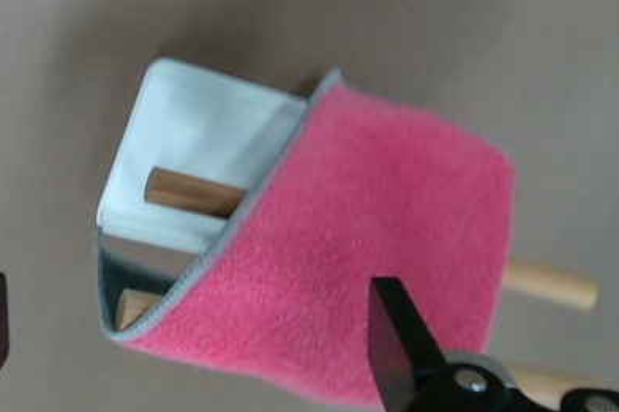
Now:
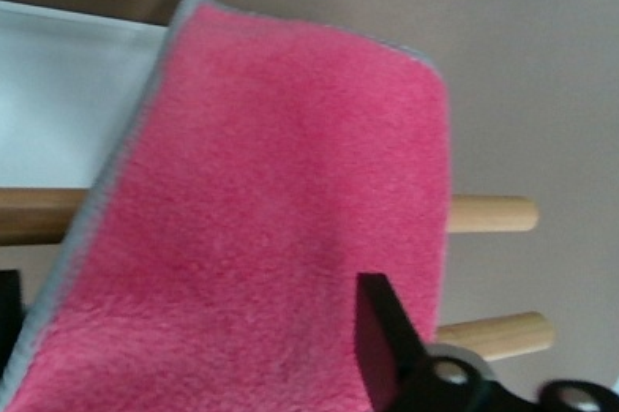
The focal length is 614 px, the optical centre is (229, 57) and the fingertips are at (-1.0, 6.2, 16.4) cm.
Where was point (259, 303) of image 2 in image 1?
[351, 281]
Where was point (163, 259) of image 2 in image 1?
[293, 235]
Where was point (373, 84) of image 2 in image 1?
[454, 157]
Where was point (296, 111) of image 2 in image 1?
[393, 164]
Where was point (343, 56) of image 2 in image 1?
[433, 133]
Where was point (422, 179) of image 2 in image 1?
[485, 231]
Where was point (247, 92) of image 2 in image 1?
[360, 145]
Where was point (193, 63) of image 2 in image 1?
[326, 120]
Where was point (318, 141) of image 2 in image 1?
[406, 188]
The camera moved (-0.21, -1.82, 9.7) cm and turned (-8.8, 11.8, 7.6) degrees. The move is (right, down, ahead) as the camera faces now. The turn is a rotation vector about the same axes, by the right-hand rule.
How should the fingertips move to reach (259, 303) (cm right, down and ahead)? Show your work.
Match in image 1: (351, 281)
Lens distortion: small
Corrected for the turn = (351, 281) rotated by (8.8, -11.8, -7.6) degrees = (241, 167)
Disparity in y = 167 − 303 = -136 px
Pixels from centre = 167 − 57 = 110 px
Depth = (focal length × move down − pixels from centre × move ahead) / disparity = (614 × (-1.82) − 110 × 9.7) / (-136) = (-1117.48 − 1067) / (-136) = -2184.48 / (-136) = 16.1 cm
Right of the camera = (x − centre x) × depth / focal length = (259 − 229) × 16.1 / 614 = 0.8 cm
Down from the camera = (y − centre y) × depth / focal length = (303 − 57) × 16.1 / 614 = 6.5 cm
Offset = (right, down, depth) − fingertips = (0.8, 6.5, 16.1) − (-1.0, 6.2, 16.4) = (1.8, 0.3, -0.3) cm
Between the fingers? yes
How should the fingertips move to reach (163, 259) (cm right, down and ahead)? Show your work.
Match in image 1: (293, 235)
Lens distortion: small
Corrected for the turn = (293, 235) rotated by (8.8, -11.8, -7.6) degrees = (182, 135)
Disparity in y = 135 − 259 = -124 px
Pixels from centre = 135 − 57 = 78 px
Depth = (focal length × move down − pixels from centre × move ahead) / disparity = (614 × (-1.82) − 78 × 9.7) / (-124) = (-1117.48 − 756.6) / (-124) = -1874.08 / (-124) = 15.1 cm
Right of the camera = (x − centre x) × depth / focal length = (163 − 229) × 15.1 / 614 = -1.6 cm
Down from the camera = (y − centre y) × depth / focal length = (259 − 57) × 15.1 / 614 = 5.0 cm
Offset = (right, down, depth) − fingertips = (-1.6, 5.0, 15.1) − (-1.0, 6.2, 16.4) = (-0.6, -1.2, -1.3) cm
Between the fingers? maybe
